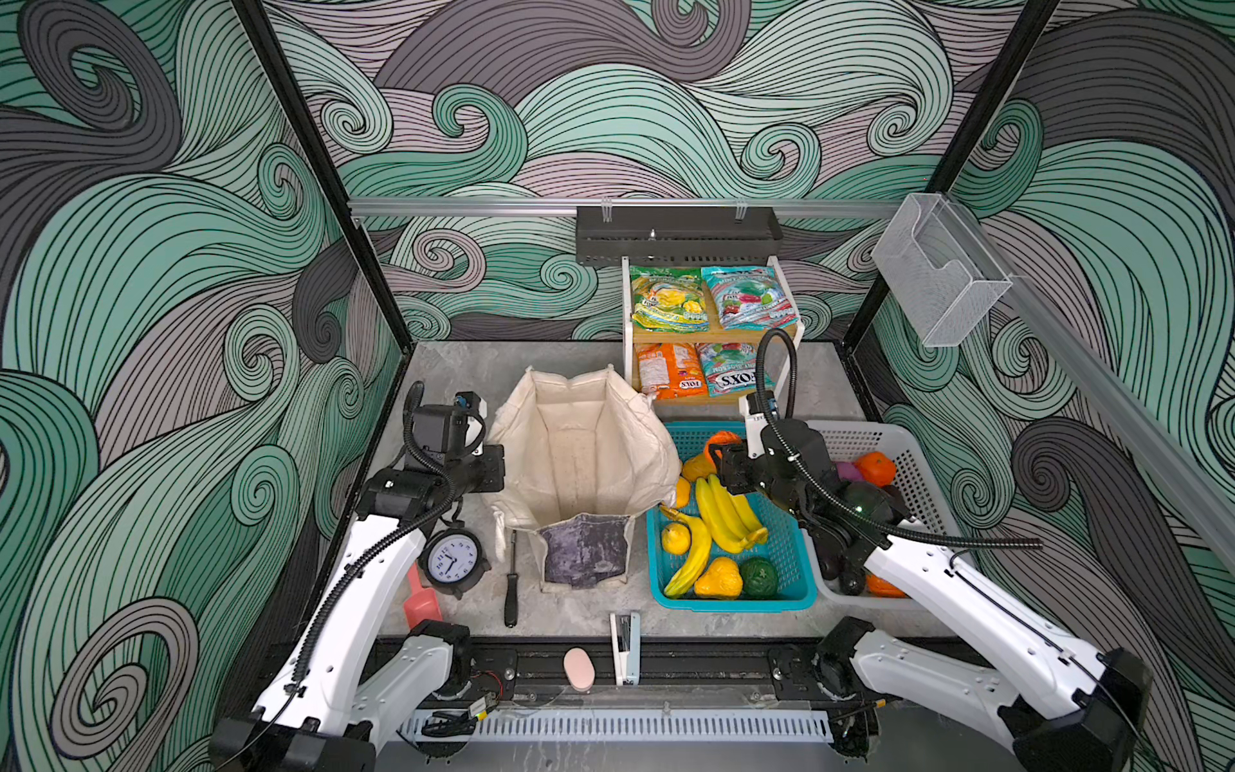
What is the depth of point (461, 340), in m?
1.26
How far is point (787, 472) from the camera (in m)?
0.56
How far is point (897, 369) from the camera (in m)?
1.09
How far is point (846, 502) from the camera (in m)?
0.52
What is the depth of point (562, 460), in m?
1.00
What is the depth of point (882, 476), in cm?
92.7
